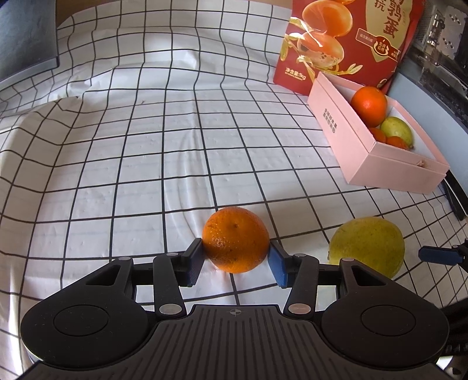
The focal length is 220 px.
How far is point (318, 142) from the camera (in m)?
0.281
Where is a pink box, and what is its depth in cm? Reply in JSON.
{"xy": [368, 162], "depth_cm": 20.9}
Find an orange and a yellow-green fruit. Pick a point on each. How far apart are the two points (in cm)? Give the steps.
Orange: pixel (234, 236), depth: about 12.8 cm
Yellow-green fruit: pixel (373, 240), depth: about 13.8 cm
Offset across the image: about 10.4 cm
Depth offset = 13.8 - 12.8 = 1.0 cm
Straight-line distance = sqrt(offset across the image^2 + depth offset^2) = sqrt(10.4^2 + 1.0^2) = 10.4 cm
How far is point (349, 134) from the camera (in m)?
0.233
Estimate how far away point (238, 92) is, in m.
0.339
